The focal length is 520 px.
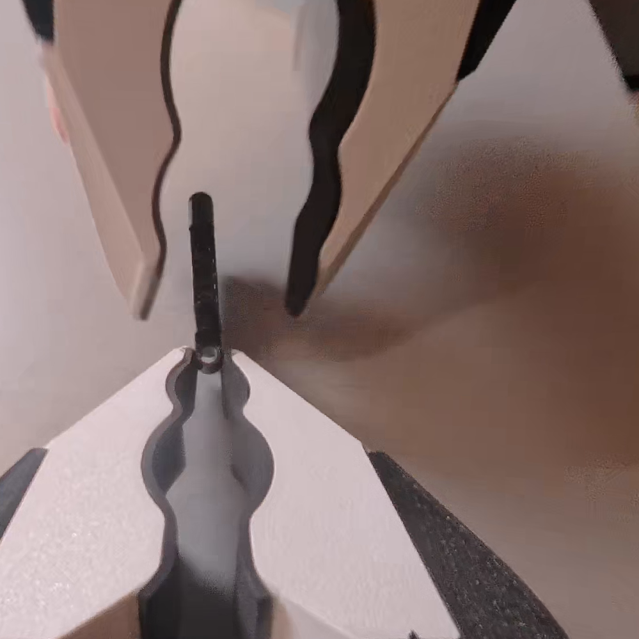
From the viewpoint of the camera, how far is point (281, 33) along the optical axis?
237 mm

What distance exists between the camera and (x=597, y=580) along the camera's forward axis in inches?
6.22

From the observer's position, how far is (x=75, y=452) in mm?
85

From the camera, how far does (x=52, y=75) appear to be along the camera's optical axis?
0.302 feet

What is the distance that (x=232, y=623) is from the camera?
125 mm

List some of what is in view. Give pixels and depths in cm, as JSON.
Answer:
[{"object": "slim black beam", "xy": [203, 274], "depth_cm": 14.7}]

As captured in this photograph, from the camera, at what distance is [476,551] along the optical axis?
7.8 cm

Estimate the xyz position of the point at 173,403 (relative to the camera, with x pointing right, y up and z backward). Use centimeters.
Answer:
(-3.1, -1.8, -10.2)

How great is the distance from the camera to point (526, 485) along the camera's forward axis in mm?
167

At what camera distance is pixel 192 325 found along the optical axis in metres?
0.165
